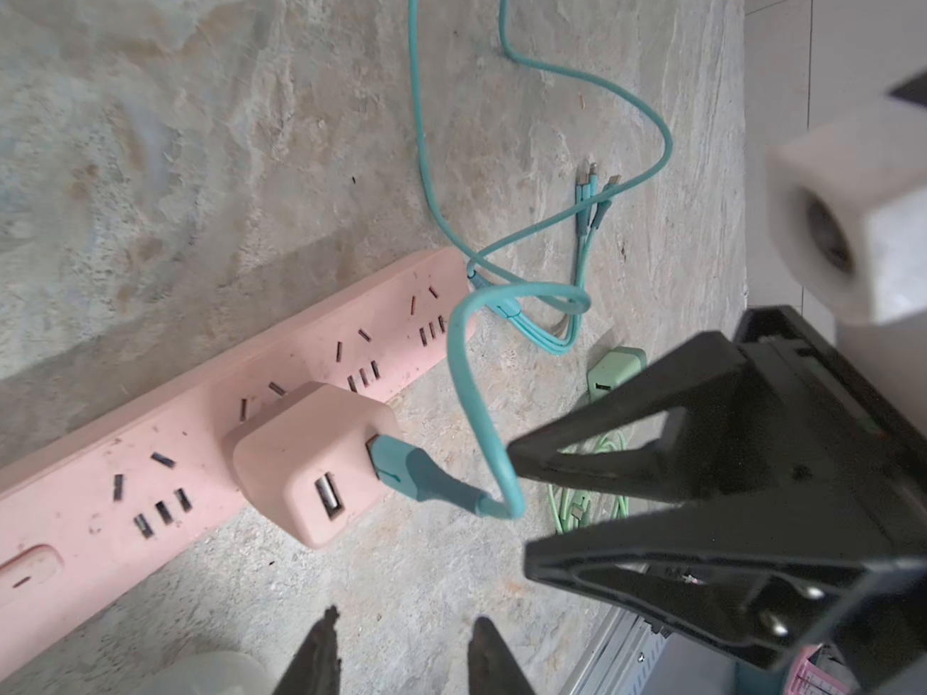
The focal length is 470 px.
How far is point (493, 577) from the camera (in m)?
0.311
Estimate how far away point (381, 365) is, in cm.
19.5
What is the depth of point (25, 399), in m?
0.142
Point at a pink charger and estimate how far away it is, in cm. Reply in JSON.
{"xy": [306, 462], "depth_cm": 12.9}
